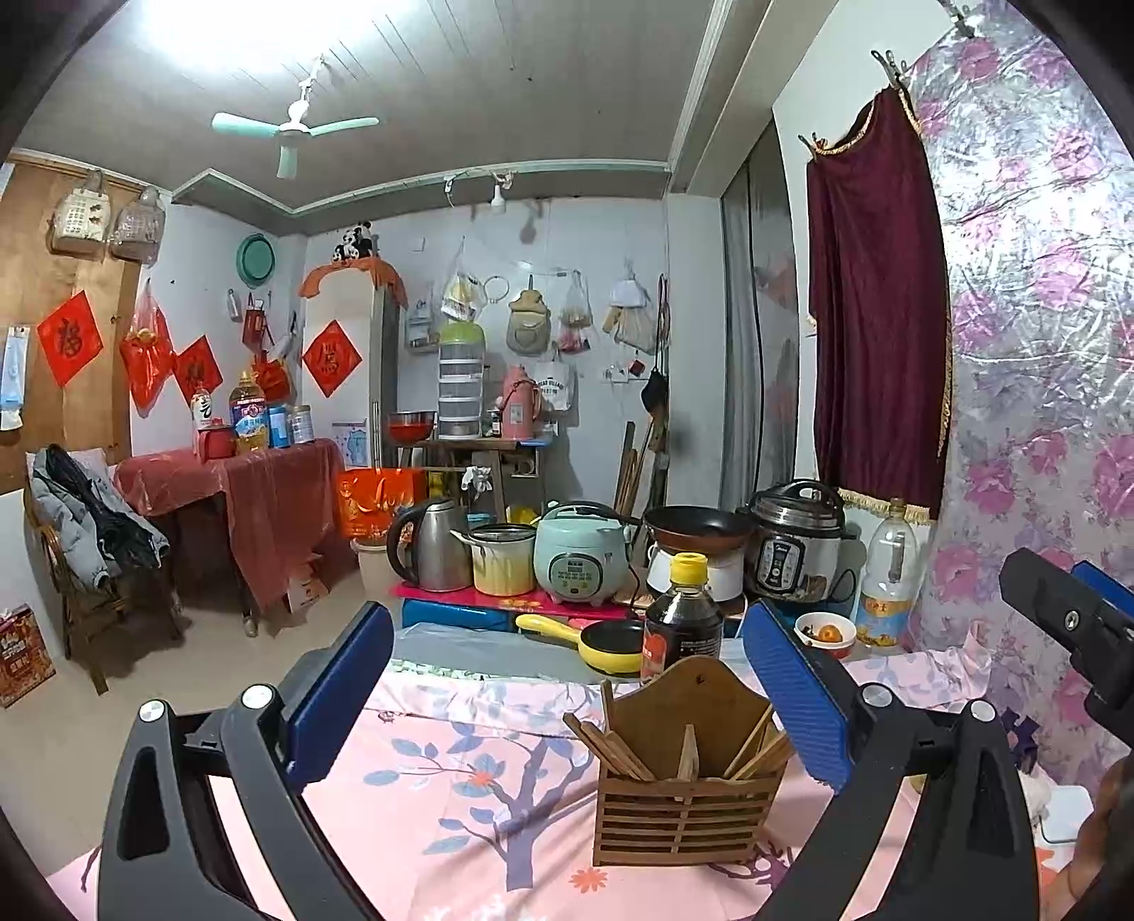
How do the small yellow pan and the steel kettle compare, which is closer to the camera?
The small yellow pan.
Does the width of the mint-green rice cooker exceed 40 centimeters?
No.
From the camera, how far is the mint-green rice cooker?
About 92.6 centimeters.
